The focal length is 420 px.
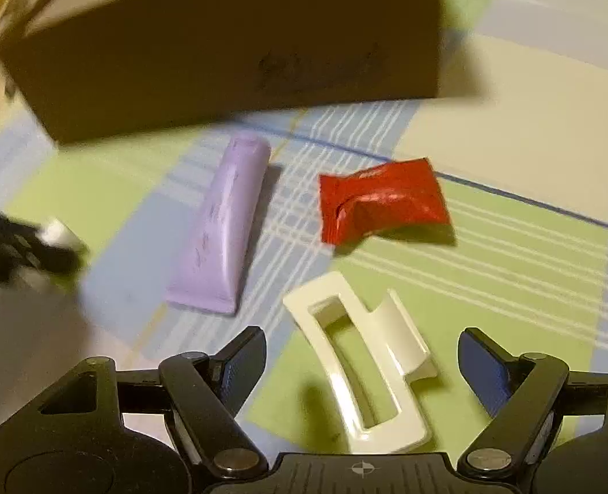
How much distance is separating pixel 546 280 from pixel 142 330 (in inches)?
8.74

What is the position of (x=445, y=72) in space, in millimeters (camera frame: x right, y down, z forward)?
(107, -134, 299)

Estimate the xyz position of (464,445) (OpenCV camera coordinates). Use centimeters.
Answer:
(6.8, 8.9, 16.7)

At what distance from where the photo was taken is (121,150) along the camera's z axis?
323mm

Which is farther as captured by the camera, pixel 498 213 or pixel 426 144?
pixel 426 144

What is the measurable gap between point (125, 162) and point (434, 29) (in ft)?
0.802

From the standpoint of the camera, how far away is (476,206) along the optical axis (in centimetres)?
23.2

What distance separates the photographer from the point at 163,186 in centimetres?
29.0

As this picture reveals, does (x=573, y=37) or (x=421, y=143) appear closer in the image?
(x=421, y=143)

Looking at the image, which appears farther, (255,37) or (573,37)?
(573,37)

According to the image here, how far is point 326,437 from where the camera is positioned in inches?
7.16

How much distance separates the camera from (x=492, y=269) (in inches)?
8.27

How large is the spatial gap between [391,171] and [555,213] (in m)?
0.100

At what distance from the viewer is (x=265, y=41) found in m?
0.255

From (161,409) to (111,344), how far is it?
16.1 centimetres

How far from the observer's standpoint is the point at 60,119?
1.035 ft

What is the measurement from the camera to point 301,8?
232 millimetres

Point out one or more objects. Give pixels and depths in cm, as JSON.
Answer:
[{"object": "red snack packet", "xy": [383, 205], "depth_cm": 22.0}, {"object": "purple tube", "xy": [224, 225], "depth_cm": 23.5}, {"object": "open brown cardboard box", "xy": [224, 64], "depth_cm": 27.1}]
